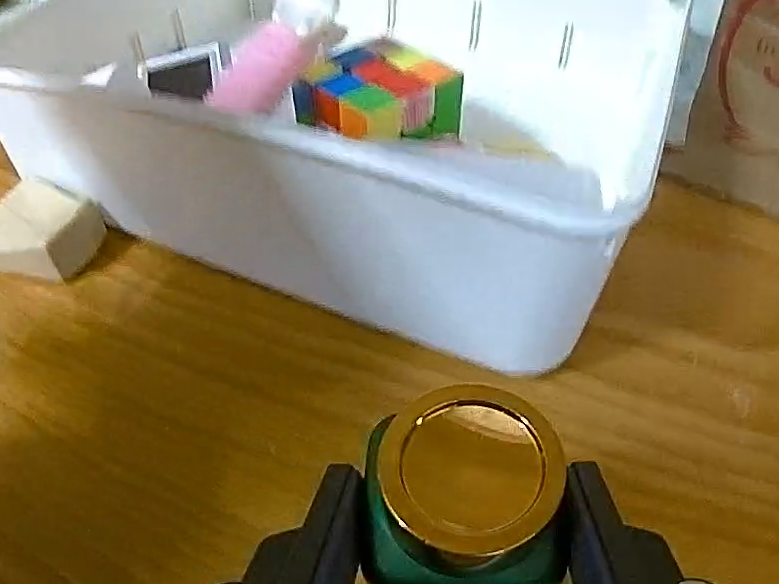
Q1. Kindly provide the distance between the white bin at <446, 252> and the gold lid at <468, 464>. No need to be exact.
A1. 9 centimeters

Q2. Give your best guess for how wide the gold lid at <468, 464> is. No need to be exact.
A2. 3 centimeters

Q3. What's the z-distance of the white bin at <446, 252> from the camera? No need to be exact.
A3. 18 centimeters

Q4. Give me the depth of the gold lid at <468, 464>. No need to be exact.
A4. 10 centimeters

